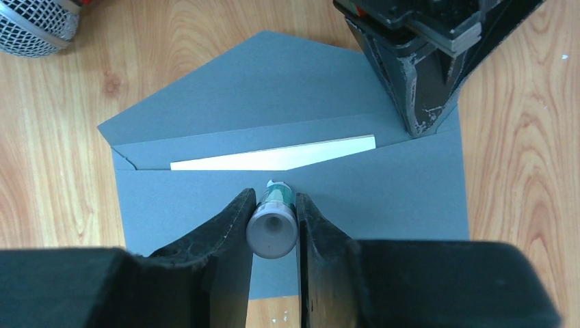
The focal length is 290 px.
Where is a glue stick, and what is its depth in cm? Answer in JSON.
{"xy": [272, 228], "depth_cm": 11.2}
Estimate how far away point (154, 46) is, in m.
0.184
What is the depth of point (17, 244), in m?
0.195
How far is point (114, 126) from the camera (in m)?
0.187
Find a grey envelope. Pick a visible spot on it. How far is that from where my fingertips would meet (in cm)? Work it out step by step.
Where the fingertips would meet: at (275, 198), depth ≈ 14.9 cm
Grey envelope: at (288, 91), depth ≈ 18.3 cm
Forward = object depth − fingertip depth = 18.3 − 14.9 = 3.4 cm
Right of the fingertips ≈ 0.7 cm
Down from the fingertips ≈ -6.2 cm
Distance = √(forward² + right² + down²) = √(3.4² + 0.7² + (-6.2)²) = 7.1 cm
